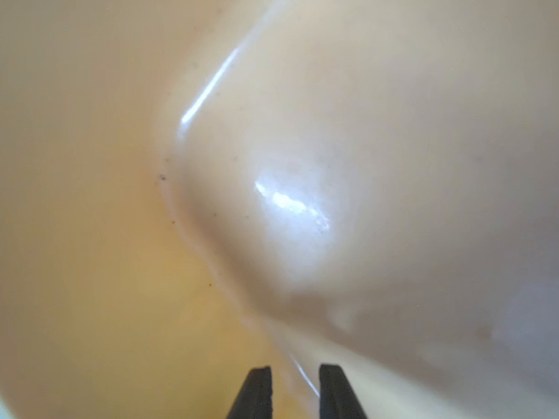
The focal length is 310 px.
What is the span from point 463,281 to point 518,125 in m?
0.042

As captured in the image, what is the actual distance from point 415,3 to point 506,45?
2.3 centimetres

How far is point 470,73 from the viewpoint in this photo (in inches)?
2.81

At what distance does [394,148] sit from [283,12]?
4.2 centimetres

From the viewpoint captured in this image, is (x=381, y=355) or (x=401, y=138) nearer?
(x=401, y=138)

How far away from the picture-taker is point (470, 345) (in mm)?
94

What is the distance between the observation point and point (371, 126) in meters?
0.080

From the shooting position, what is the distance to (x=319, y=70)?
77 millimetres

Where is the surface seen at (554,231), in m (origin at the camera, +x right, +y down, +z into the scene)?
(0.073, 0.005, 0.079)

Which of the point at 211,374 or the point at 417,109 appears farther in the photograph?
the point at 211,374

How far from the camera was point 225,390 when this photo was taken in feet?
0.340

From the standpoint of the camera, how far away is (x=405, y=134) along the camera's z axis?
78 mm

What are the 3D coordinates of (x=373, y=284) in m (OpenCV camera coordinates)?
(0.031, 0.022, 0.099)

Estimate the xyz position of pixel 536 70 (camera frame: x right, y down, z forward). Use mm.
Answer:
(60, -30, 69)

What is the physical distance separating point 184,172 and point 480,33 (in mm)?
89

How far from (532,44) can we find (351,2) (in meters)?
0.042

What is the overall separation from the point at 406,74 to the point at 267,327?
8.8 centimetres

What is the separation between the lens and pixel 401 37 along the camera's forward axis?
0.071 m

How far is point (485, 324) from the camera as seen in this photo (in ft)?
0.299

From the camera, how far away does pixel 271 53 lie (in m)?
0.079
